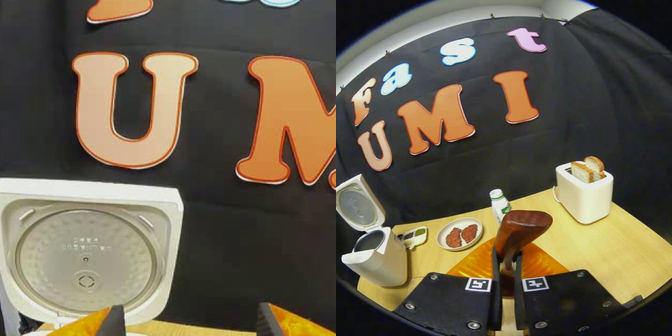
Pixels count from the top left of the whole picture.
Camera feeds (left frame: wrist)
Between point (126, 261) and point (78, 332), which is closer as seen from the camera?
point (78, 332)

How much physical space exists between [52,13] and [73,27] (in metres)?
0.114

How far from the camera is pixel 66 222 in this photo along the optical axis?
0.405 meters

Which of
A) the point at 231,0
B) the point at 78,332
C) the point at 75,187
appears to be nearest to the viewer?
the point at 78,332

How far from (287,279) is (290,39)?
628 mm

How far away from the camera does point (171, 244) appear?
42.7 cm

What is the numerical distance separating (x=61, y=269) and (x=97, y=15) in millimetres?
725

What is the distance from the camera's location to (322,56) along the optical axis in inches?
25.54

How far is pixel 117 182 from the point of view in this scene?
32.93 inches

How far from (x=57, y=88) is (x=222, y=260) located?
0.669 meters

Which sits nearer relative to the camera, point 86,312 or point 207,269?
point 86,312

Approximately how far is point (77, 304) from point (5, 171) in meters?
0.647

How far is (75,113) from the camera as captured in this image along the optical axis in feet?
2.826

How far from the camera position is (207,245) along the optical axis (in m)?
0.771

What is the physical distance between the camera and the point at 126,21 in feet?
2.557

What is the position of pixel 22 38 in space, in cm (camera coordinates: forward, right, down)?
(86.7, -43.4, -43.4)

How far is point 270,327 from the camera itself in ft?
0.387

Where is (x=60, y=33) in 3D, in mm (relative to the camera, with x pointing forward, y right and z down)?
(861, -310, -435)

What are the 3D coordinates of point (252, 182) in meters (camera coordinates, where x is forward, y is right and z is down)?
(0.723, 0.184, 0.035)

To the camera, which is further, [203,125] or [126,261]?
[203,125]

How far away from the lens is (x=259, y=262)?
2.420ft

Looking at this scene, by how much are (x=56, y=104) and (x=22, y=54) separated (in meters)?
0.215

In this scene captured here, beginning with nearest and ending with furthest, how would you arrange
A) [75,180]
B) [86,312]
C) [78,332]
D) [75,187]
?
[78,332] < [75,187] < [86,312] < [75,180]
